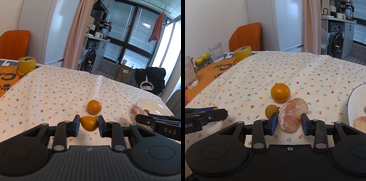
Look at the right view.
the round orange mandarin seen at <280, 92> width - 40mm
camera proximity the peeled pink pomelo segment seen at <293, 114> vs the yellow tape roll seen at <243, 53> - The peeled pink pomelo segment
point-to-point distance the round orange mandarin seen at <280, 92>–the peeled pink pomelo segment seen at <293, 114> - 73mm
